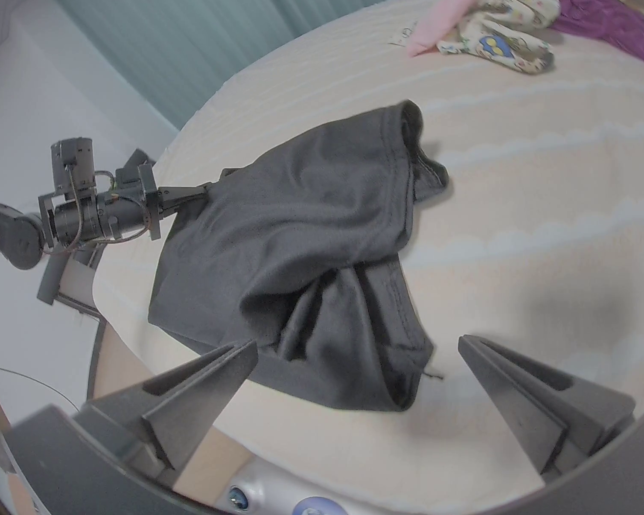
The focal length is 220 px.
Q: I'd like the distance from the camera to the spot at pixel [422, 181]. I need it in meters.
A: Looks like 0.138 m.
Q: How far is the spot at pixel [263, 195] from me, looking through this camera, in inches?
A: 7.9 in.
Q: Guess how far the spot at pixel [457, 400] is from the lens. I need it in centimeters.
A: Close to 8.9 cm.
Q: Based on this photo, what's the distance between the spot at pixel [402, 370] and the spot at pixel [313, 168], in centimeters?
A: The distance is about 16.0 cm.
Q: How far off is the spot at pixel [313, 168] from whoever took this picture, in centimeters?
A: 17.7 cm.
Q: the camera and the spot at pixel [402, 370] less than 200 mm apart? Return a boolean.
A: true
